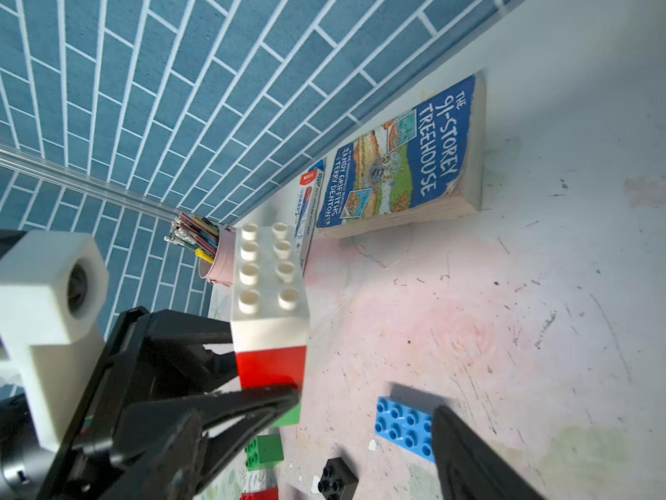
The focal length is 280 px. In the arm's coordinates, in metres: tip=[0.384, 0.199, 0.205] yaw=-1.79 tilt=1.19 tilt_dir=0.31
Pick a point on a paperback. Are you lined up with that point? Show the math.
Paperback: at (403, 161)
Going straight down, the gripper lands at: (524, 418)
Gap right in the picture ≈ -0.038 m
Gap up in the picture ≈ 0.238 m
Picture right, in the arm's axes = (cos(yaw), sin(yaw)) = (cos(-1.79), sin(-1.79)) = (-0.217, -0.976)
Picture up, in the arm's axes = (-sin(yaw), cos(yaw)) = (0.976, -0.217)
Move = gap right × picture right + gap up × picture up = -0.038 × (-0.217, -0.976) + 0.238 × (0.976, -0.217) = (0.241, -0.015) m
Target = tip + move = (0.384, 0.199) + (0.241, -0.015) = (0.625, 0.184) m
Length of the move = √(0.241² + (-0.015)²) = 0.241 m
Lined up (within 0.02 m)? 0.241 ≥ 0.02, so no
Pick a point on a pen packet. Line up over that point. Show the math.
Pen packet: at (306, 208)
Going straight down, the gripper lands at: (524, 418)
Gap right in the picture ≈ -0.230 m
Gap up in the picture ≈ 0.290 m
Picture right, in the arm's axes = (cos(yaw), sin(yaw)) = (cos(-1.79), sin(-1.79)) = (-0.217, -0.976)
Picture up, in the arm's axes = (-sin(yaw), cos(yaw)) = (0.976, -0.217)
Move = gap right × picture right + gap up × picture up = -0.230 × (-0.217, -0.976) + 0.290 × (0.976, -0.217) = (0.333, 0.162) m
Target = tip + move = (0.384, 0.199) + (0.333, 0.162) = (0.717, 0.361) m
Length of the move = √(0.333² + 0.162²) = 0.370 m
Lined up before moving (within 0.02 m)? 0.370 ≥ 0.02, so no
